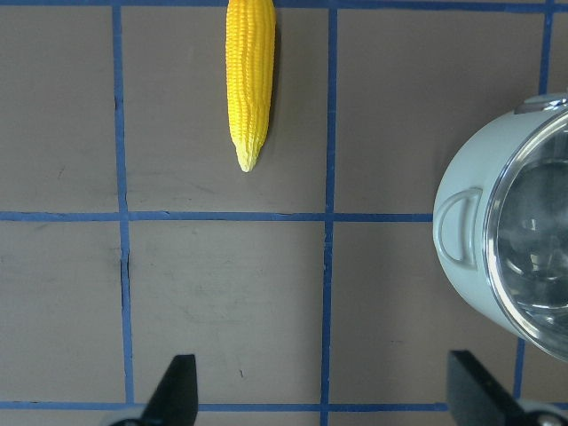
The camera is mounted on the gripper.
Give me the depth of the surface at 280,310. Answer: Around 493 millimetres
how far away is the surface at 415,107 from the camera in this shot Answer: Around 467 millimetres
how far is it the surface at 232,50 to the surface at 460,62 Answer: Around 254 millimetres
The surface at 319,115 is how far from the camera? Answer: Around 468 millimetres
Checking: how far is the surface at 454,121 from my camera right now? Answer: Around 469 millimetres
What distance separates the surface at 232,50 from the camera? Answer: Around 421 millimetres
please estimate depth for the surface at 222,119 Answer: Around 467 millimetres
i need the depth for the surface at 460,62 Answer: Around 461 millimetres
